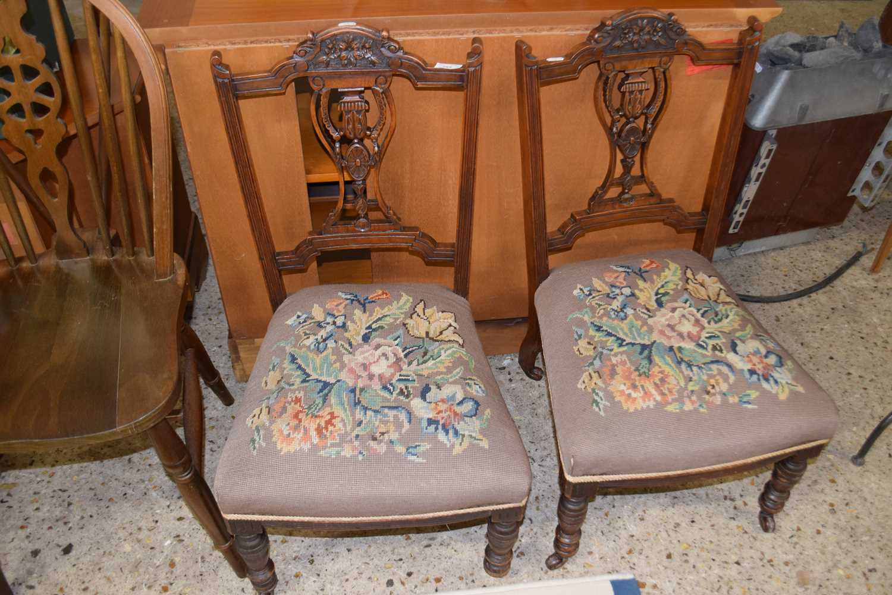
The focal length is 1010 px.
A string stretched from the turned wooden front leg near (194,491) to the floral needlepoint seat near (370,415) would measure 0.3m.
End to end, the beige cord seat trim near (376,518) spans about 0.5m.
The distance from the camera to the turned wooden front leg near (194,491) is 1.6m.
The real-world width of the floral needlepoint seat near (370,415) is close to 0.4m.
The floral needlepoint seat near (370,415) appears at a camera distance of 1.6m.
